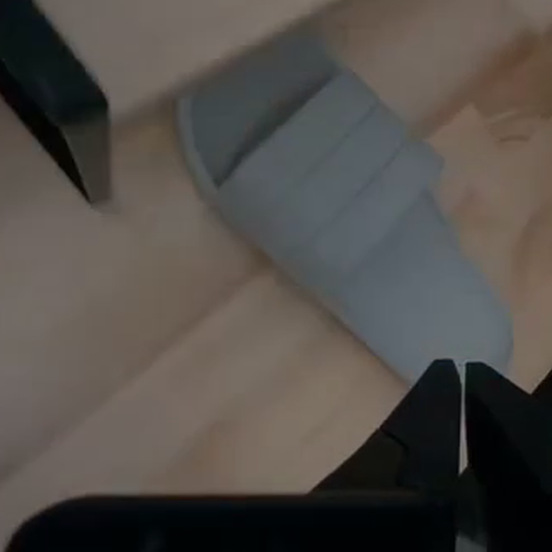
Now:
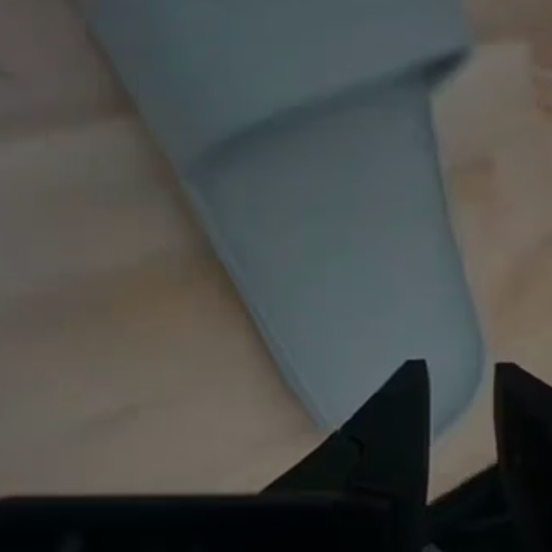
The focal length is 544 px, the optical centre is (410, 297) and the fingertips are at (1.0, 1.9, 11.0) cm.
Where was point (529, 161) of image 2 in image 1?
[501, 179]
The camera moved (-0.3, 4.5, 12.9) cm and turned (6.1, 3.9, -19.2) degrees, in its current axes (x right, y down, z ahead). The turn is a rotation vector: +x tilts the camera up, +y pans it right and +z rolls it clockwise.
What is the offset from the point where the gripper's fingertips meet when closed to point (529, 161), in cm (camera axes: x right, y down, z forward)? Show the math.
Same point in image 1: (501, 179)
Lens distortion: small
With the camera's turn undone = (501, 179) rotated by (-6.1, -3.9, 19.2) degrees = (486, 268)
Shift in y = 268 − 161 = 107 px
Pixels from centre = 268 − 297 = -29 px
Depth = (focal length × move down − pixels from centre × move ahead) ÷ shift = (544 × 4.5 − (-29) × 12.9) ÷ 107 = (2448 − (-374.1)) ÷ 107 = 2822.1 ÷ 107 = 26.4 cm
Right of the camera = (x − centre x) × depth ÷ focal length = (529 − 410) × 26.4 ÷ 544 = 5.8 cm
Down from the camera = (y − centre y) × depth ÷ focal length = (161 − 297) × 26.4 ÷ 544 = -6.6 cm
Offset = (right, down, depth) − fingertips = (5.8, -6.6, 26.4) − (1.0, 1.9, 11.0) = (4.8, -8.5, 15.4) cm
Between the fingers? no
